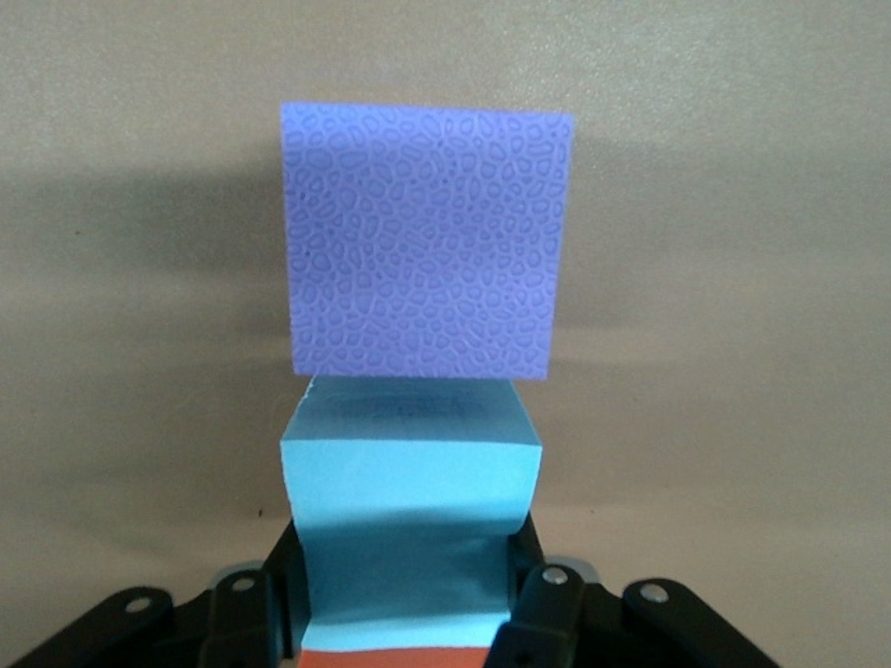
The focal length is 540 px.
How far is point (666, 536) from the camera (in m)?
0.219
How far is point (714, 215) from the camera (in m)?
0.174
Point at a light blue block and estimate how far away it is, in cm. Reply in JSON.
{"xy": [412, 472], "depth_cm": 12.6}
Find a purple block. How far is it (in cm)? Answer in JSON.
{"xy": [425, 212], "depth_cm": 10.9}
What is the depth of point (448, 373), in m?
0.122
